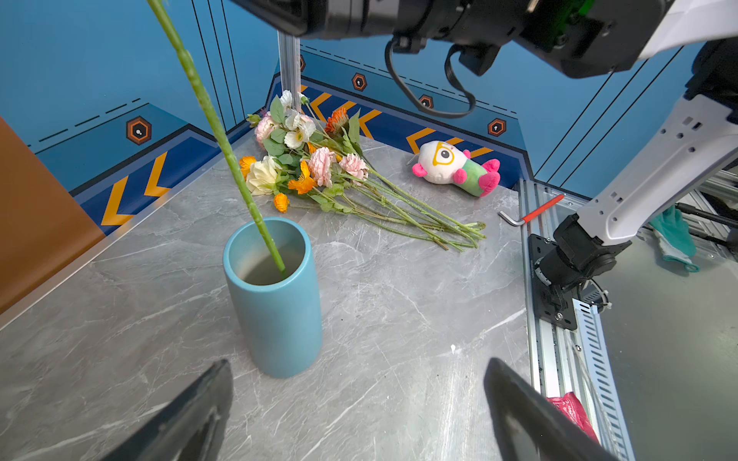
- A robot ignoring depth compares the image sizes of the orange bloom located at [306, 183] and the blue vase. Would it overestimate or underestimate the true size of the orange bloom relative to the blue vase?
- Underestimate.
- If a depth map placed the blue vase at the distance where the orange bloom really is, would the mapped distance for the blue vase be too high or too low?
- Too high.
